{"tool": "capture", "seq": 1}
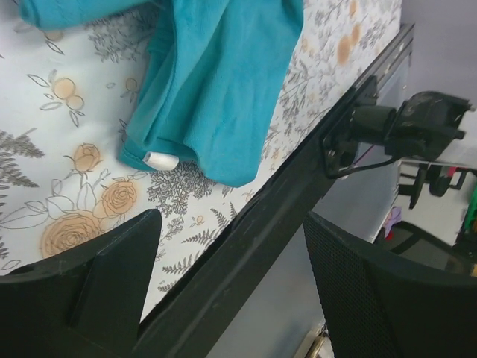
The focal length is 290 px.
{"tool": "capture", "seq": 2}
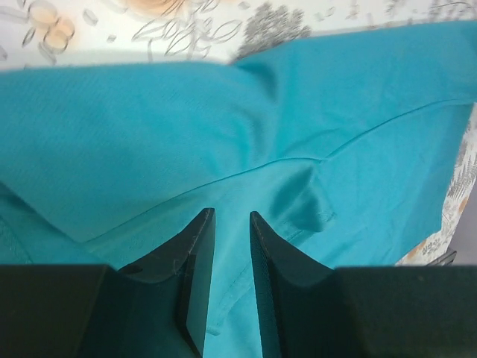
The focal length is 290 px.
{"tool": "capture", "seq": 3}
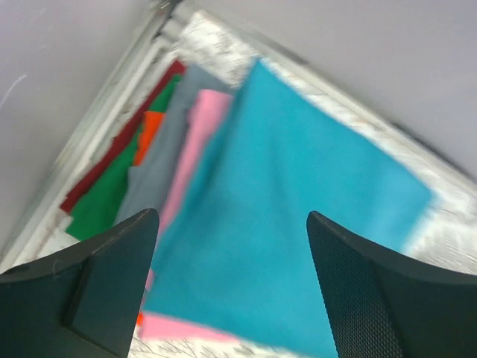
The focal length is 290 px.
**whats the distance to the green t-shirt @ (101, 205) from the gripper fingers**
That's about 186 millimeters.

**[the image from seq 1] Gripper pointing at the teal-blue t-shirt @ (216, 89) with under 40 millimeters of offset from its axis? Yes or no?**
Yes.

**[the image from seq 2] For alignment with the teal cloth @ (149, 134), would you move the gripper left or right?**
Going by the photo, left.

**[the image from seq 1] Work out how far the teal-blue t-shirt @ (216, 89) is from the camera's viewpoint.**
I'd say 200 millimeters.

